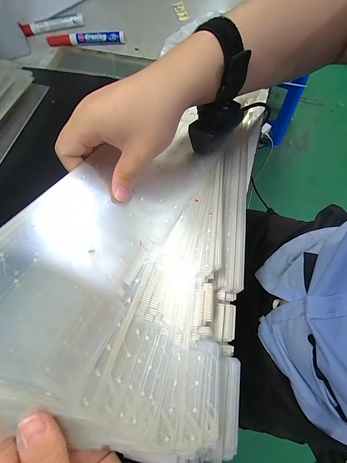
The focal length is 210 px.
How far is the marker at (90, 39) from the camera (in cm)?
38.0
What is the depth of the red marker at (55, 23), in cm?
39.7
